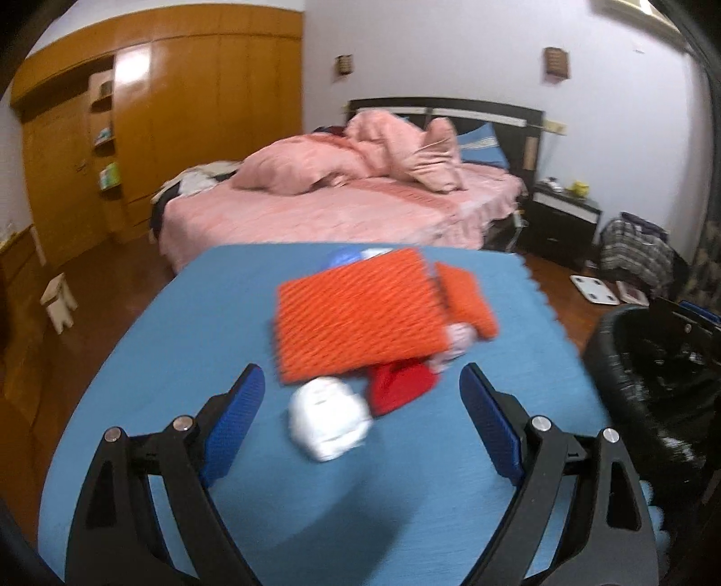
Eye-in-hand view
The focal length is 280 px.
**Please report the distance between the lens and the bed at column 325, row 212. I need it in centimeters. Answer in JSON.**
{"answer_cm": 77.1}

**Quick one: depth of the red wrapper at column 401, row 388 in centimeters? Answer in JSON.**
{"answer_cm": 21.5}

**Say how far the wooden wardrobe at column 189, row 99 is from the bed at column 325, row 212. I need it in centimeters. Answer in JSON.**
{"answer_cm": 262.4}

**Hey, which is nearer the camera, the wooden wardrobe at column 189, row 99 or the spot at pixel column 517, row 337? Answer in JSON.**
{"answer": "spot at pixel column 517, row 337"}

**What's the distance to the blue worktop at column 189, row 325 from the camera position in centimeters? Answer in JSON.**
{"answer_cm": 29.6}

